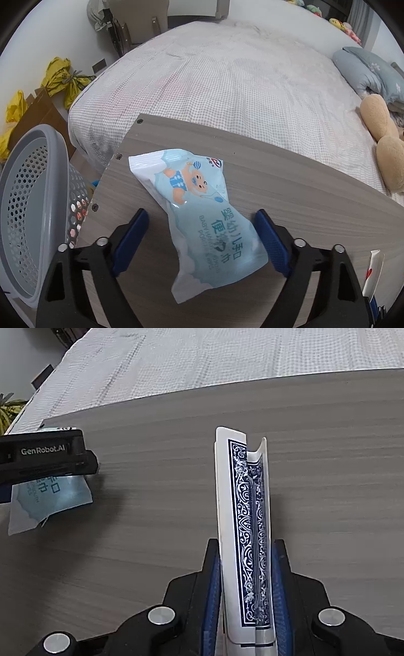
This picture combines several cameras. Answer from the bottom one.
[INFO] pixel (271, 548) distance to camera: 5 inches
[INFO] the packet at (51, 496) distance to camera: 8 inches
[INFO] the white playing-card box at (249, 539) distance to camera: 5 inches
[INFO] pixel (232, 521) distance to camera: 5 inches
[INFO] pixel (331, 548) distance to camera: 6 inches
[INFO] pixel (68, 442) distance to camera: 7 inches
